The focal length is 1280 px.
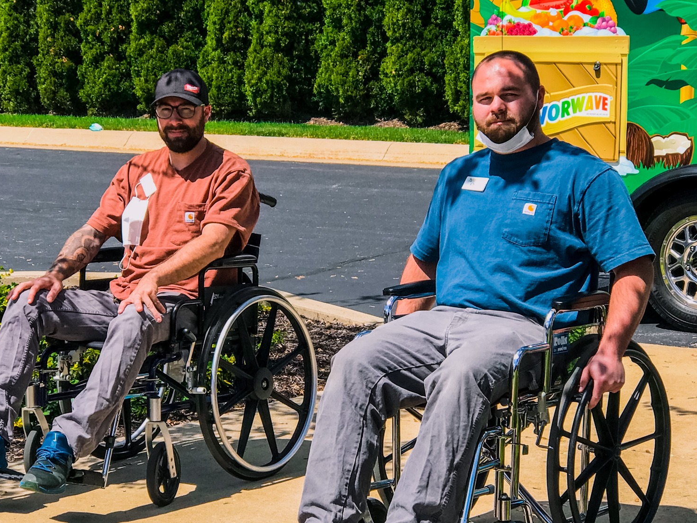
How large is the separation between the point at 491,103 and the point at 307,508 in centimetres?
145

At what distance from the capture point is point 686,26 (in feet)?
24.1

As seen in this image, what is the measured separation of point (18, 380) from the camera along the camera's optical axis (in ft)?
15.5

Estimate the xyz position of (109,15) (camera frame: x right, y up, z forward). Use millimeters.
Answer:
(-4437, 4562, 23736)

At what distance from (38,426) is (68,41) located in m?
20.5

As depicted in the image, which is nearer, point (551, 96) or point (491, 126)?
point (491, 126)

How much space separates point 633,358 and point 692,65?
359cm

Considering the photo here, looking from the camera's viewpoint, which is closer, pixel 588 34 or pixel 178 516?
pixel 178 516

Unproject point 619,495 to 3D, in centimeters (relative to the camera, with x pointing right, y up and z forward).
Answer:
(101, -87, 474)

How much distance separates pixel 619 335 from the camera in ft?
13.0

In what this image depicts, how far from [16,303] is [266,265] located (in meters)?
5.24

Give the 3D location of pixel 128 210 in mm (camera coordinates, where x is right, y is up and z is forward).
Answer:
(-899, 207, 5217)

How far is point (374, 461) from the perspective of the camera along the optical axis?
3.85 m

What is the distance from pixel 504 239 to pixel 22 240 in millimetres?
7933

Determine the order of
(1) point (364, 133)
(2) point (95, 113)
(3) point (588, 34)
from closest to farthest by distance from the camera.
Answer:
(3) point (588, 34) < (1) point (364, 133) < (2) point (95, 113)

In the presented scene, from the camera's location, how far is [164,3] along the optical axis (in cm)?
2312

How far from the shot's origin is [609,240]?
4.06 m

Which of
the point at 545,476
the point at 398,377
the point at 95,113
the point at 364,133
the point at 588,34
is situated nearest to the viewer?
the point at 398,377

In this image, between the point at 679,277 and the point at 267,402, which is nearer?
the point at 267,402

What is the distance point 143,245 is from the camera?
5.21 meters

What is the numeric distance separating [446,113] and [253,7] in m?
3.86

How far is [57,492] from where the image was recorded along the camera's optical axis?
451cm

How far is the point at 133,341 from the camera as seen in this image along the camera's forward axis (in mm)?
4636
